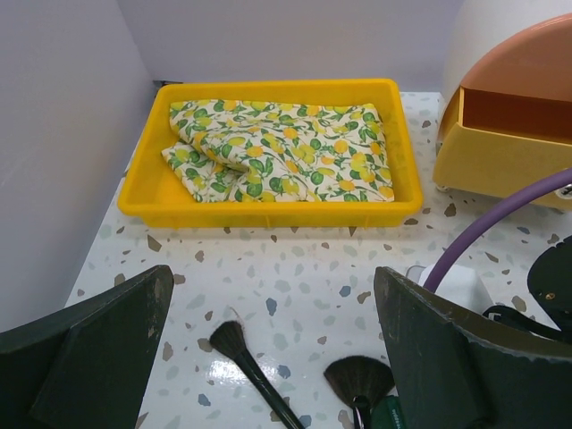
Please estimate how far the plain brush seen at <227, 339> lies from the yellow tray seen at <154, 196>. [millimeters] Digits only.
237
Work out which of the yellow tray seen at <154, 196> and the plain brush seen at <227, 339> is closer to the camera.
plain brush
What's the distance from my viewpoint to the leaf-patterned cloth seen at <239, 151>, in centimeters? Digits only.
45.3
